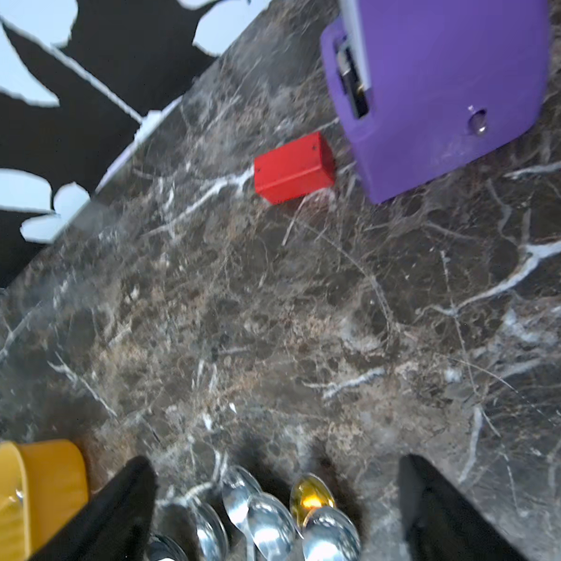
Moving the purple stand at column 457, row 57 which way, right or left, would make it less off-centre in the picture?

Left

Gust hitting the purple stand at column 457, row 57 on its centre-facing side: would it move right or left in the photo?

Right

